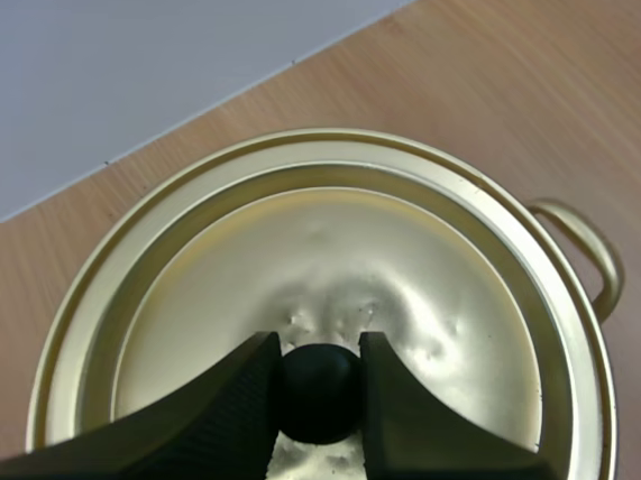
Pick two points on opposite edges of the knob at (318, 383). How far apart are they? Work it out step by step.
True size ≈ 2.5 cm
Edge pixels: (318, 343), (318, 443)
Size in pixels = 443 − 343 = 100 px
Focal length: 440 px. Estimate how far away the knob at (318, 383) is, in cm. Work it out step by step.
Depth = focal length × true size ÷ size in pixels = 440 × 2.5 ÷ 100 = 11.0 cm
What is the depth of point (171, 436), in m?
0.065
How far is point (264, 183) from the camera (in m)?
0.155
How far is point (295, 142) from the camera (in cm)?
15.5
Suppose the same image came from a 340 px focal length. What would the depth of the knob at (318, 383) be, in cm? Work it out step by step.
Depth = focal length × true size ÷ size in pixels = 340 × 2.5 ÷ 100 = 8.5 cm
